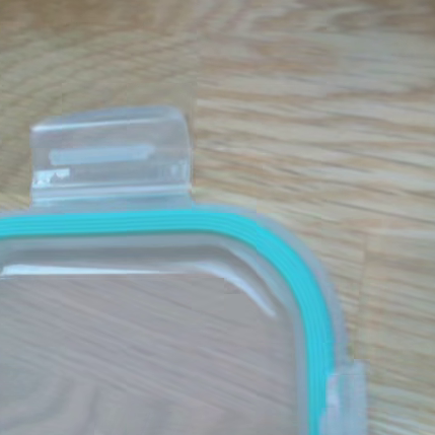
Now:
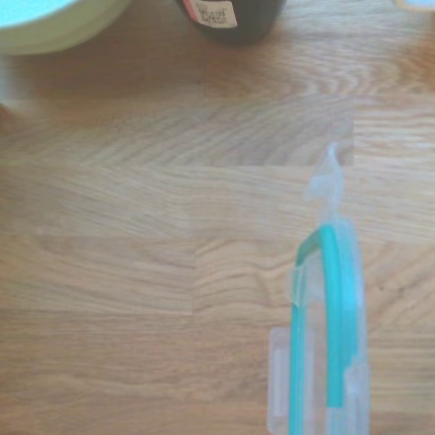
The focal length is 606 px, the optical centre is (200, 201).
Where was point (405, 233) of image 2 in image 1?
[269, 393]
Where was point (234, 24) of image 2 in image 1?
out of view
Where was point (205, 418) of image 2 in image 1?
out of view
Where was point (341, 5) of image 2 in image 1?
out of view
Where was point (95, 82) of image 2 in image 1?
out of view
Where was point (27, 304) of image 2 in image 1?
out of view
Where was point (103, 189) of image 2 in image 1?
out of view
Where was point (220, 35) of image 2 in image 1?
out of view
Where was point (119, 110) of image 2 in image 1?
out of view
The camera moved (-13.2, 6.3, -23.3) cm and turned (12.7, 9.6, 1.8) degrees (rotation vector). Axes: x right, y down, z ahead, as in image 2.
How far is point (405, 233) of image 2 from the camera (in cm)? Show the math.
In image 1: (269, 393)
Lens distortion: small
With the camera's turn undone = (269, 393) rotated by (-12.7, -9.6, -1.8) degrees = (177, 552)
Shift in y = 552 - 233 = 319 px
Pixels from centre = 552 - 201 = 351 px
Depth = (focal length * move down - pixels from centre * move ahead) / shift = (606 * 6.3 - 351 * (-23.3)) / 319 = (3817.8 - (-8178.3)) / 319 = 11996.1 / 319 = 37.6 cm
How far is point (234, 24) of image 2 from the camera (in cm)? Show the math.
In image 1: out of view, so can't triangulate
Estimated depth ~ 38.3 cm
